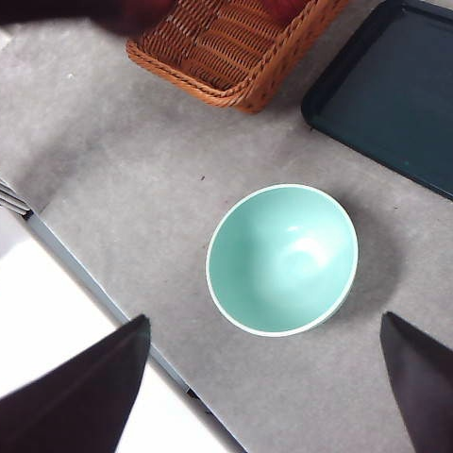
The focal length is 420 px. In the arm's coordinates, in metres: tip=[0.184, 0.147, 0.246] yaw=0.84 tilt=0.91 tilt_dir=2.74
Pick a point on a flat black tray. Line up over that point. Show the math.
Flat black tray: at (446, 105)
Spot straight below the gripper: (381, 397)
Error right in the image ~ 0.083 m
Error up in the image ~ 0.233 m
Image right, in the arm's axes = (cos(yaw), sin(yaw)) = (cos(0.84), sin(0.84)) = (0.667, 0.745)
Image up, in the arm's axes = (-sin(yaw), cos(yaw)) = (-0.745, 0.667)
Move = error right * image right + error up * image up = 0.083 * (0.667, 0.745) + 0.233 * (-0.745, 0.667) = (-0.118, 0.217) m
New position = tip + move = (0.184, 0.147) + (-0.118, 0.217) = (0.066, 0.364) m
Length of the move = sqrt((-0.118)**2 + 0.217**2) = 0.247 m
Lined up before the move (within 0.02 m)? 0.247 >= 0.02, so no
